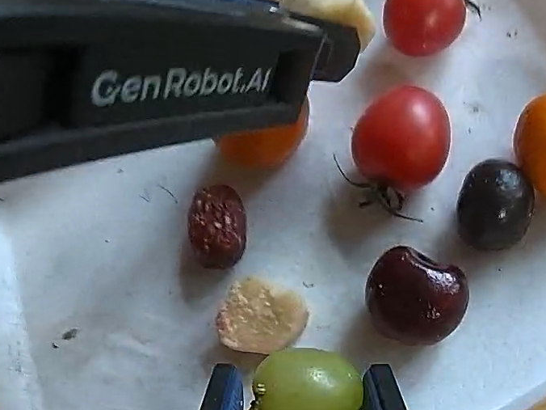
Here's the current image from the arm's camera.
> which way does the dark cherry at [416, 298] need to move to get to the red date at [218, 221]? left or right?
Left.
> Hey, in this wrist-cam shot, is the dark cherry down or up from the red date?
Down.
> Quick one: in the image, is the red date down or up from the stray pale chunk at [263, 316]?
Up.
> Measured against the dark cherry, does the stray pale chunk sit left or right in the frame?
Left.
> For grasp planning: is the width of the stray pale chunk more than 6 centimeters? Reply YES or NO.
NO.
> Quick one: the red date wider than 0.9 centimeters? Reply YES or NO.
YES.
> Hey, can you tell me if the dark cherry is wider than 1.4 centimeters? Reply YES or NO.
YES.
